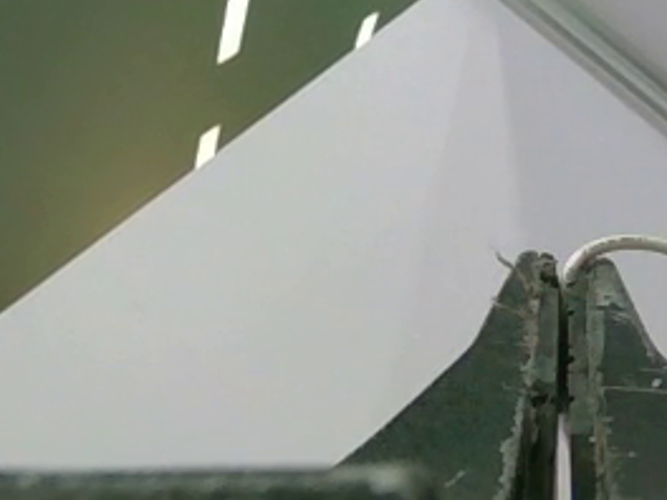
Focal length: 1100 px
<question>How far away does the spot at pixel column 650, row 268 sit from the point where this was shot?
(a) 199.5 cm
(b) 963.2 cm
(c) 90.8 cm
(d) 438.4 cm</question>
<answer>c</answer>
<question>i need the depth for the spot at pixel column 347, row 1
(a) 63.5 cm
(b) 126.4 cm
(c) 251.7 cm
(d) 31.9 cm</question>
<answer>b</answer>
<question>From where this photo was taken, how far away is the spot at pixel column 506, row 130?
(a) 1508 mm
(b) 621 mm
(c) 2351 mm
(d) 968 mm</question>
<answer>d</answer>
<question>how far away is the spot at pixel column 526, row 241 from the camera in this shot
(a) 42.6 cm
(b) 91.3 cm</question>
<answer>b</answer>
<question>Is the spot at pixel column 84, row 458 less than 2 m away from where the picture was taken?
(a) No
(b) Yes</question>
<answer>b</answer>
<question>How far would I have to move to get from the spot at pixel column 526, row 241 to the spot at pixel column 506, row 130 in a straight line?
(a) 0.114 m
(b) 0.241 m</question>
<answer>a</answer>
